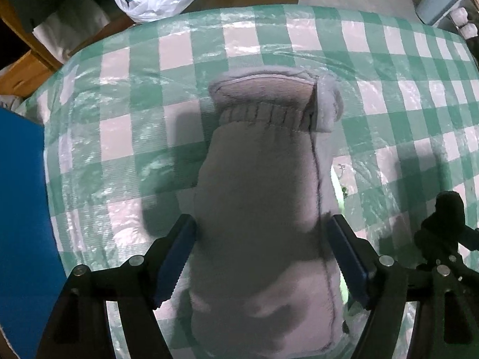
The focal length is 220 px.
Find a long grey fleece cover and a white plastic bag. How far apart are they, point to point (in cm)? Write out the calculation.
Long grey fleece cover: pixel (265, 291), depth ≈ 10.1 cm
White plastic bag: pixel (169, 2), depth ≈ 24.2 cm
Difference across the image ≈ 34.1 cm
Depth difference = 24.2 − 10.1 = 14.1 cm
Straight-line distance = √(difference across the image² + depth difference²) = √(34.1² + 14.1²) = 36.9 cm
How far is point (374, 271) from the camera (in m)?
0.066
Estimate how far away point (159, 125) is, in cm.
15.6
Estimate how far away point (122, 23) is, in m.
0.421
